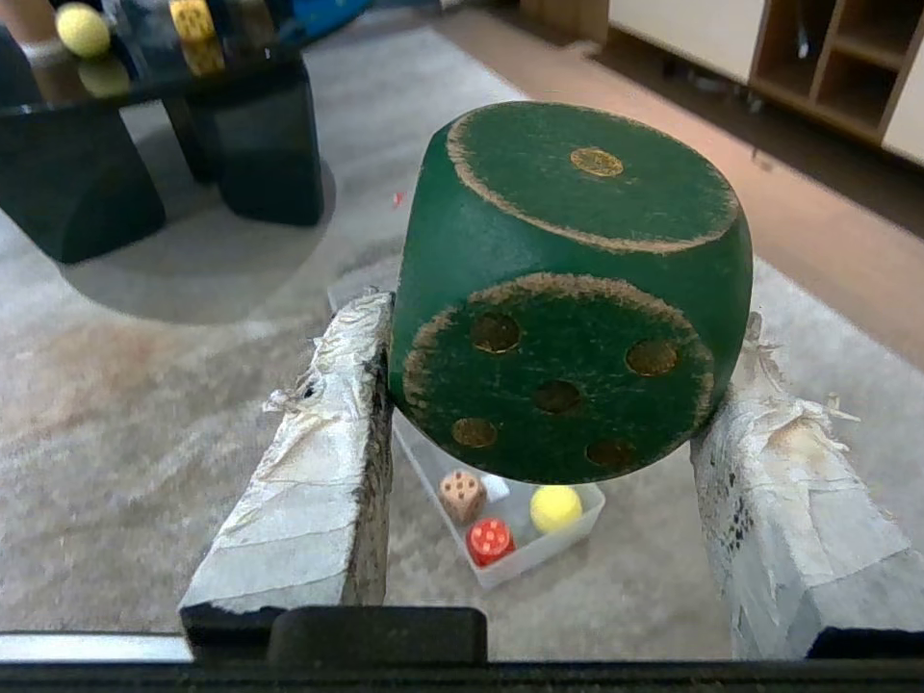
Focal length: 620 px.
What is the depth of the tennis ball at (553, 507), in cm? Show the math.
Actual size ≈ 6.4 cm
Endpoints: (530, 513), (580, 501)
Size in the image = √((580 - 530)² + (513 - 501)²) = 51 px
Depth = focal length × actual size / size in the image = 620 × 6.4 / 51 = 77.8 cm
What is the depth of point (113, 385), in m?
1.033
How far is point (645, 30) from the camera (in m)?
1.763
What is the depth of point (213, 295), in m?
1.189
